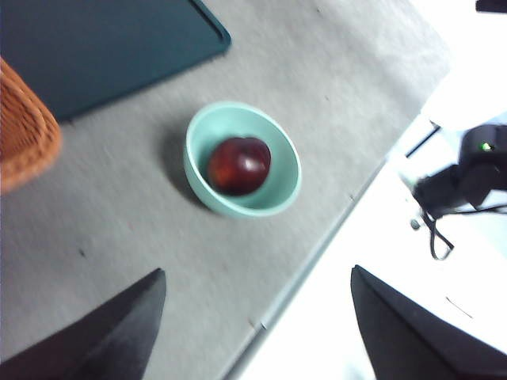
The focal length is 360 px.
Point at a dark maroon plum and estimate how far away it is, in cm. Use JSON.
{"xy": [238, 165], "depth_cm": 33.6}
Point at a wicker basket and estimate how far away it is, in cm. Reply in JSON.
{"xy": [24, 134], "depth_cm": 25.5}
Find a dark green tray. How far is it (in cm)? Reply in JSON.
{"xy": [96, 47], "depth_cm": 36.9}
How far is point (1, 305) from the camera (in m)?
0.250
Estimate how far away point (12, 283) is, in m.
0.257
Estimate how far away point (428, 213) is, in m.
0.515
